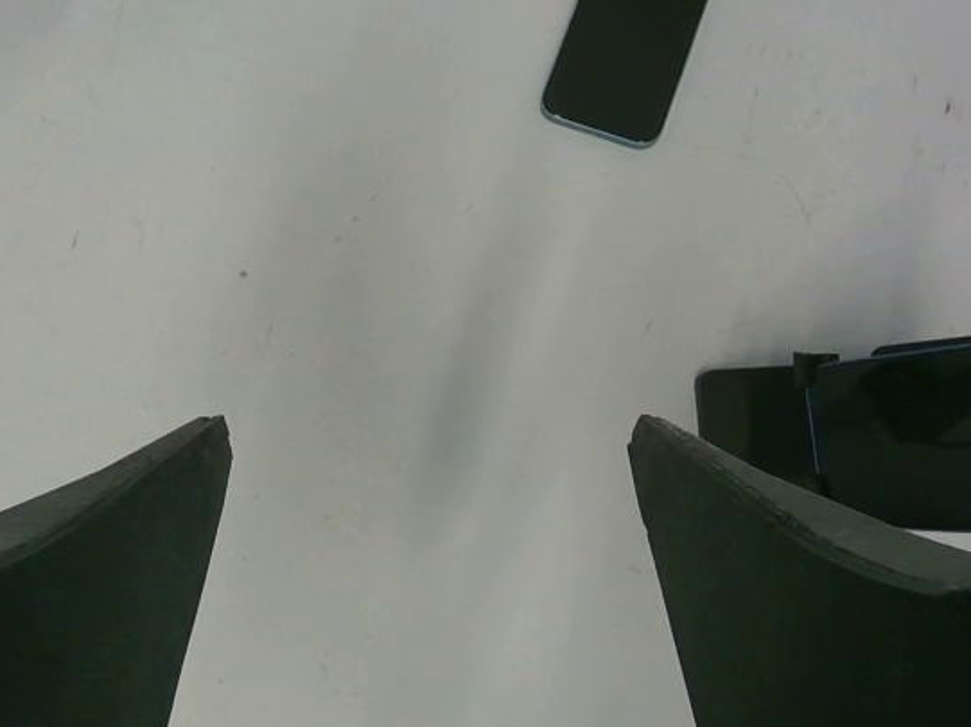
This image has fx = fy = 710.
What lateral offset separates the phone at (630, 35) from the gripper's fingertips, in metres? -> right: 0.114 metres
